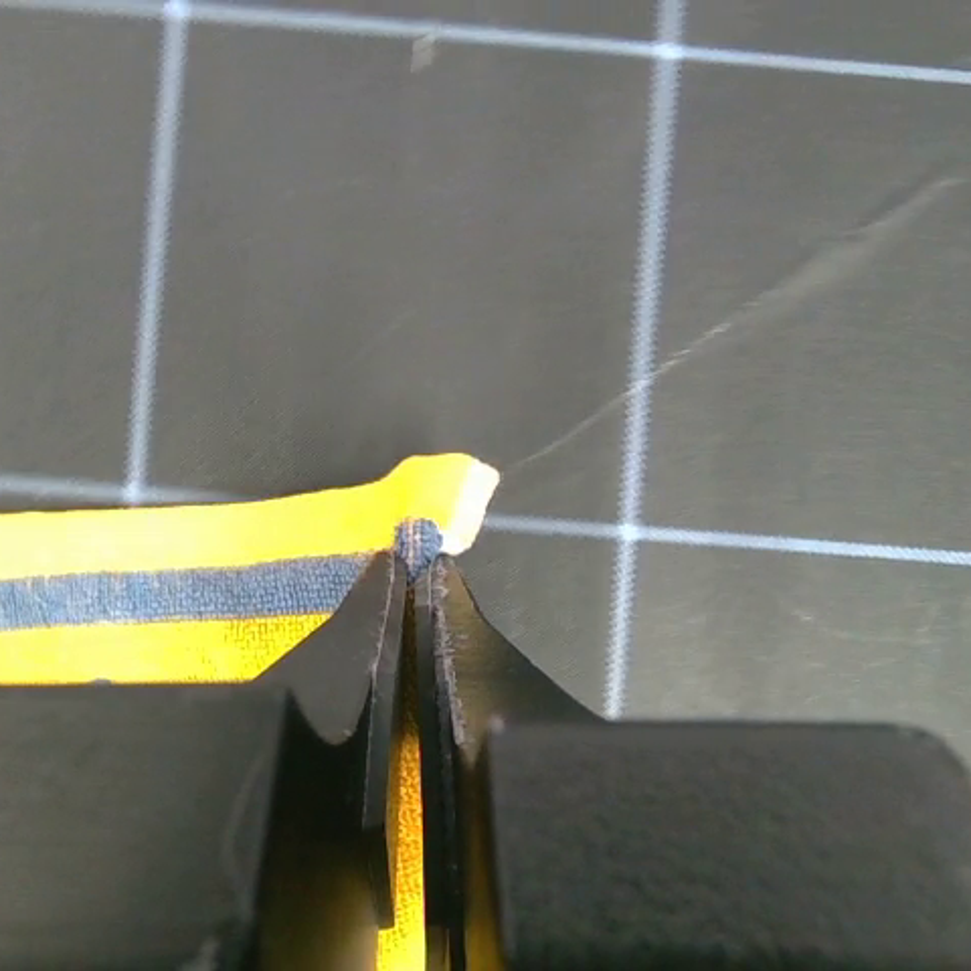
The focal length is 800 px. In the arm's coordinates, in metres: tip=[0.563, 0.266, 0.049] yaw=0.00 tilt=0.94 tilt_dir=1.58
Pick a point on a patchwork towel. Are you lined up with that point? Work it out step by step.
Patchwork towel: pixel (172, 591)
Going straight down, the gripper lands at: (411, 580)
Error right in the picture ≈ -0.051 m
Error up in the picture ≈ -0.004 m
Picture right, in the arm's axes = (cos(yaw), sin(yaw)) = (cos(0.00), sin(0.00)) = (1.000, 0.000)
Picture up, in the arm's axes = (-sin(yaw), cos(yaw)) = (0.000, 1.000)
Move = error right × picture right + error up × picture up = -0.051 × (1.000, 0.000) + (-0.004) × (0.000, 1.000) = (-0.051, -0.004) m
Target = tip + move = (0.563, 0.266) + (-0.051, -0.004) = (0.512, 0.262) m
Length of the move = √((-0.051)² + (-0.004)²) = 0.051 m
Lined up (within 0.02 m)? 0.051 ≥ 0.02, so no
